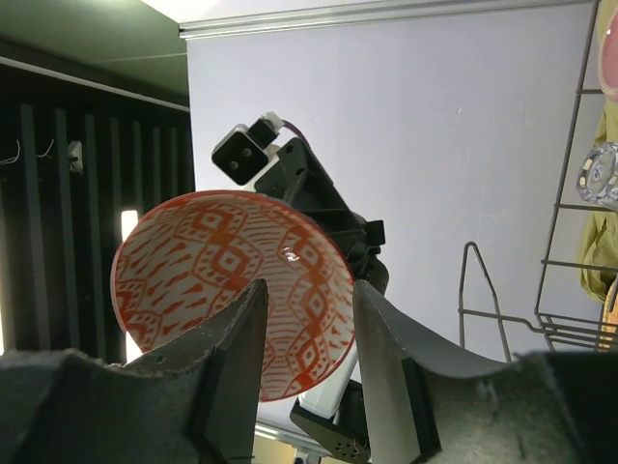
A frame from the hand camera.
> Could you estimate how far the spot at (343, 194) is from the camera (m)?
Around 0.871 m.
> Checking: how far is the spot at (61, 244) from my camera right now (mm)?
1801 mm from the camera.
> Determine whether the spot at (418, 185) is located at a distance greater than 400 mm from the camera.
Yep
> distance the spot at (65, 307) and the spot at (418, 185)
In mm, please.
It's about 1857 mm.
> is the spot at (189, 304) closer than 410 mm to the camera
Yep
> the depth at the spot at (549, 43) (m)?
0.680 m from the camera.
